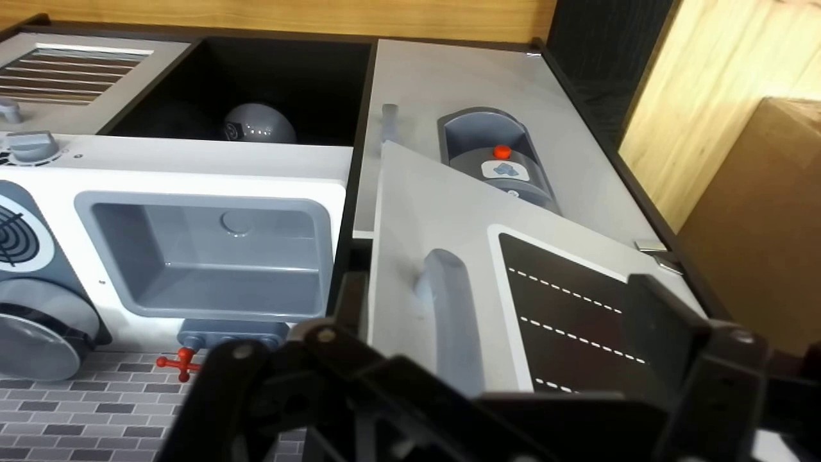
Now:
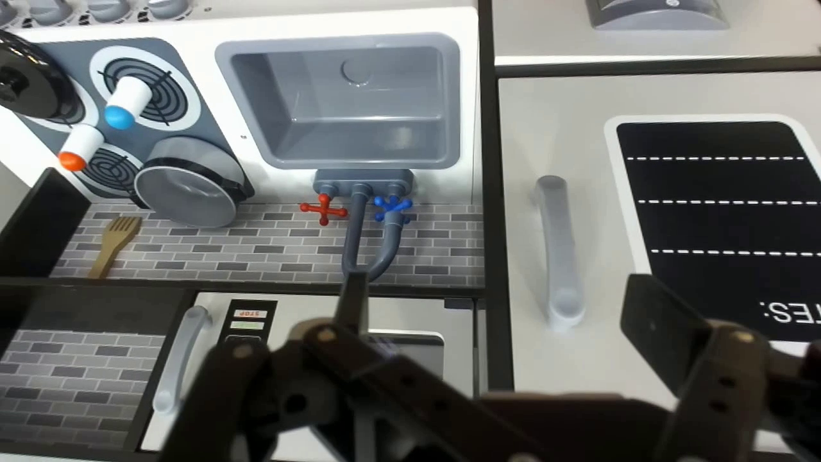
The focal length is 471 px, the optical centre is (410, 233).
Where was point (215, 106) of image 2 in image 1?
[71, 250]
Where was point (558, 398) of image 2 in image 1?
on the gripper
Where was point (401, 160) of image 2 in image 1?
[276, 313]
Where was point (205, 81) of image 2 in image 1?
[61, 225]
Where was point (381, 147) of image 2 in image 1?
[257, 298]
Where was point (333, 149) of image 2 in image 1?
[204, 298]
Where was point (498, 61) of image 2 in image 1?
[355, 235]
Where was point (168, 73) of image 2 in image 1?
[19, 215]
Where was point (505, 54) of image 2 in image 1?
[363, 229]
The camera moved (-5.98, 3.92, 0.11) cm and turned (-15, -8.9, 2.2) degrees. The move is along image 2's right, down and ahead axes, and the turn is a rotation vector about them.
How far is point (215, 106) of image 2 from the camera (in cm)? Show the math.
Match in image 1: (71, 250)
Lens distortion: small
Corrected for the turn = (71, 250) rotated by (15, 8.9, -2.2) degrees = (165, 140)
Shift in x = 165 - 215 = -50 px
Pixels from centre = 165 - 410 = -245 px
Depth = (focal length * move right - pixels from centre * move ahead) / shift = (471 * (-5.98) - (-245) * 0.11) / (-50) = (-2816.58 - (-26.95)) / (-50) = -2789.63 / (-50) = 55.8 cm
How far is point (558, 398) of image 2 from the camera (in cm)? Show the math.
Match in image 1: it moves with the camera, so can't triangulate
Depth by eye ≈ 9.7 cm
